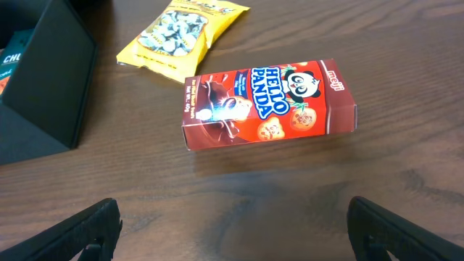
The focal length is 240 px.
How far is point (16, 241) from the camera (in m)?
0.198
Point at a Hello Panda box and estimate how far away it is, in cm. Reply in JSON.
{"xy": [283, 101], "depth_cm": 19.1}
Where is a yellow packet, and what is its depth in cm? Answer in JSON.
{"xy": [168, 49], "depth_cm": 27.9}
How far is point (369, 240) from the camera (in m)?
0.082
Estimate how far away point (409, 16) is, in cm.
29.2
